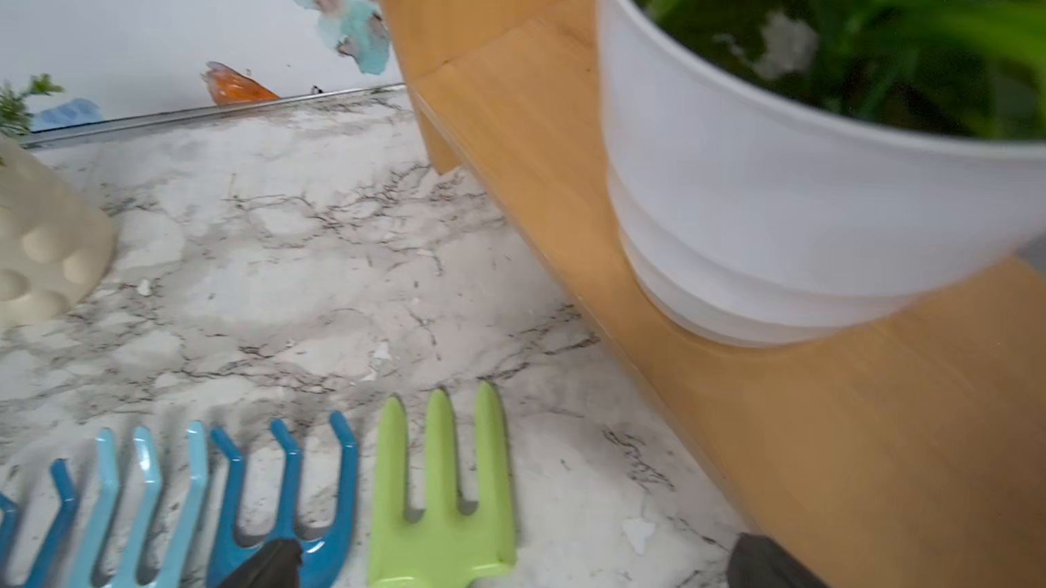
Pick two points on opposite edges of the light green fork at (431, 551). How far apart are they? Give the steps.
Real size ≈ 6.9 cm
Endpoints: (370, 551), (515, 551)
Apparent size = 515 - 370 = 145 px
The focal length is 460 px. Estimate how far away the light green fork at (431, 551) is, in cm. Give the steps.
Depth = focal length × real size / apparent size = 460 × 6.9 / 145 = 21.9 cm
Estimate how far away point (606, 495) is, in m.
0.230
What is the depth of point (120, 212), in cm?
34.3
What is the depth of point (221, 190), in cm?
34.4
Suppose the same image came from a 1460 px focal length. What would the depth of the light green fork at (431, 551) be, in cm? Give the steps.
Depth = focal length × real size / apparent size = 1460 × 6.9 / 145 = 69.5 cm
